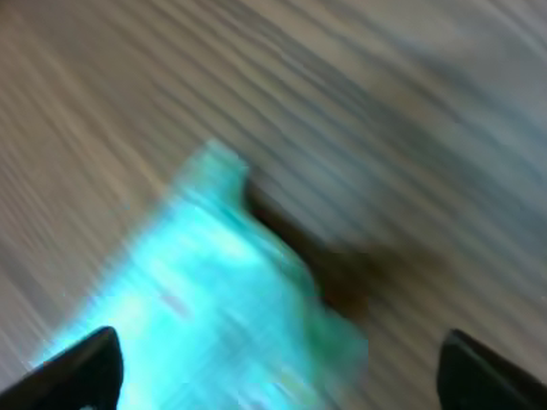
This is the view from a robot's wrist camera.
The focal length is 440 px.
Pick the nearer of point <282, 27> and point <57, 54>.
point <282, 27>
Pick the nearer of point <455, 290> and point <58, 62>.
point <455, 290>
What distance separates point <57, 54> from point <282, 27>? Answer in m.
0.091 metres
Compute the depth of point <446, 332> in camera coordinates. Answer in m.
0.144 metres
Find the depth of point <417, 205>. Answer in m.
0.143 metres
